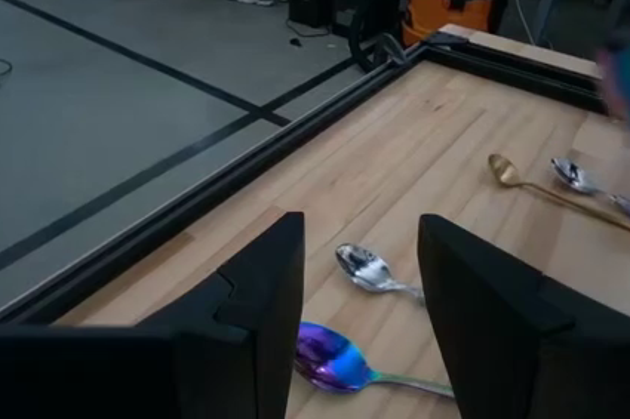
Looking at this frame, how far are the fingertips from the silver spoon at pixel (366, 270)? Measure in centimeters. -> roughly 27.9 cm
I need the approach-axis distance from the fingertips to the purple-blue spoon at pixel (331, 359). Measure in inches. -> roughly 5.9 in
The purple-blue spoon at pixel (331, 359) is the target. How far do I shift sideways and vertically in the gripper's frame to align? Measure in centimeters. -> 0.7 cm to the left, 17.2 cm down
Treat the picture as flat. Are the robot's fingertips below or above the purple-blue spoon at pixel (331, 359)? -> above
